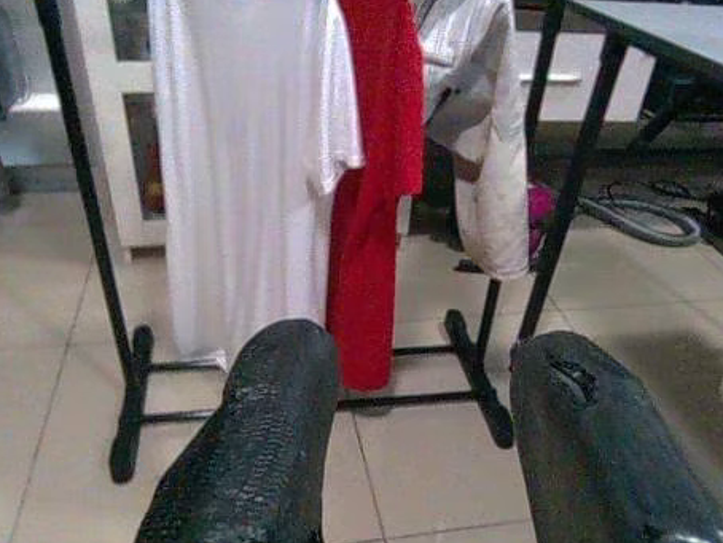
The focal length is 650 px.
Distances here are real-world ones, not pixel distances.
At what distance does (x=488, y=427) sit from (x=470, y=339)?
245mm

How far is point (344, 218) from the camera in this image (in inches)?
35.43

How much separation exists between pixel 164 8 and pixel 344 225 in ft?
1.214

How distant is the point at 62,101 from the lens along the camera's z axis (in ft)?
2.767

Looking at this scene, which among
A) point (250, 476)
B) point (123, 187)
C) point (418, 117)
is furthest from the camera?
point (123, 187)

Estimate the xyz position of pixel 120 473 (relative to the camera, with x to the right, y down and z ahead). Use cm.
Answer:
(-37.7, 31.7, 100.5)

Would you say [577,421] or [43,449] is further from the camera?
[43,449]

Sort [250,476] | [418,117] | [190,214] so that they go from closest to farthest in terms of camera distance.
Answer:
[250,476] < [418,117] < [190,214]

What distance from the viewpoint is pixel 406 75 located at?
742 mm

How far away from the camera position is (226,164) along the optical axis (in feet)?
3.104

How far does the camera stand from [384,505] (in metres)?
0.993

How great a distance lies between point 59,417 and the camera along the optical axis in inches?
44.00

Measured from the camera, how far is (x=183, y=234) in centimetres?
107.3

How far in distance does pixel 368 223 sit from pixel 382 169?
91mm

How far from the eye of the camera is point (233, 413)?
0.217ft

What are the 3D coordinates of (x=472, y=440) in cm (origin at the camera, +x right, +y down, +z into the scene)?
(19.2, 29.3, 111.1)

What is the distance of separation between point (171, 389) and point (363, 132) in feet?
2.114

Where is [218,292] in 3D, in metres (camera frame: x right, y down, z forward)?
(-0.238, 0.035, 1.092)

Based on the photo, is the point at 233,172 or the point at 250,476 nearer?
the point at 250,476

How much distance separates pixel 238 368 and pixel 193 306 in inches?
43.80

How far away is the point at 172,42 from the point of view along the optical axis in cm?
90.4

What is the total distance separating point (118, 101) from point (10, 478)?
728 millimetres

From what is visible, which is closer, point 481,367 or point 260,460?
point 260,460
